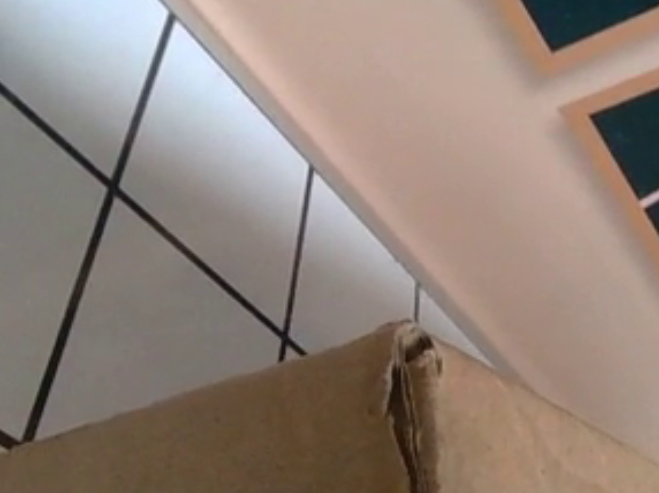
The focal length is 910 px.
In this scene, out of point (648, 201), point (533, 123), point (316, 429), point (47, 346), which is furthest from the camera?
point (648, 201)

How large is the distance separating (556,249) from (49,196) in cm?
32.2

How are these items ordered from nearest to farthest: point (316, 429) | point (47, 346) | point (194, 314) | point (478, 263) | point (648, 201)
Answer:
point (316, 429) < point (47, 346) < point (194, 314) < point (648, 201) < point (478, 263)

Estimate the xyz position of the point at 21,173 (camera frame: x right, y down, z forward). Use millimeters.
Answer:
(-94, -22, 278)

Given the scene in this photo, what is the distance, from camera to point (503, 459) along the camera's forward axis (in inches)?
4.36

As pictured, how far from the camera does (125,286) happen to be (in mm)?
301

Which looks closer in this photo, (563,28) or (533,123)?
(563,28)

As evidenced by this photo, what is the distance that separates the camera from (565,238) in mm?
513

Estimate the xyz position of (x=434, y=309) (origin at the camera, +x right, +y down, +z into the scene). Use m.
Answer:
(0.057, 0.035, 0.499)

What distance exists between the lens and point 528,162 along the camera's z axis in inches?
18.63

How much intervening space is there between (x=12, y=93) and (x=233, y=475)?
21.3 centimetres

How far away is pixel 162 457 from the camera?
115 millimetres

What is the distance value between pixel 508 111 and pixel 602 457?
0.326 m

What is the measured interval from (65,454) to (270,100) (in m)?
0.309

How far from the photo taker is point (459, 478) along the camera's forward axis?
99mm

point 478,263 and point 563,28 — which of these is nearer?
point 563,28

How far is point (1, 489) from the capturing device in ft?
0.434

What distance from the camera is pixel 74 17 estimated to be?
0.322 metres

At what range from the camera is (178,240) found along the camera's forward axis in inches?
13.09

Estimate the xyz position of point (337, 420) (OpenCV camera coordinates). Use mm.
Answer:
(1, 19, 102)

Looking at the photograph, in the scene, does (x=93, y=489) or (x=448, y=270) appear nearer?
(x=93, y=489)

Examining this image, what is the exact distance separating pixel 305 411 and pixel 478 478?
0.83 inches
